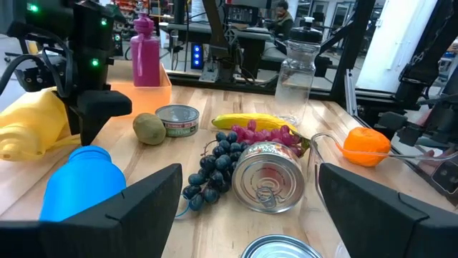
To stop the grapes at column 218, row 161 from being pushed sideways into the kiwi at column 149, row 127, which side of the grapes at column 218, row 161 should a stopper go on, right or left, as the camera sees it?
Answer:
left
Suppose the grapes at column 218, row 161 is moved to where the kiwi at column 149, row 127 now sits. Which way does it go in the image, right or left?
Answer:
left
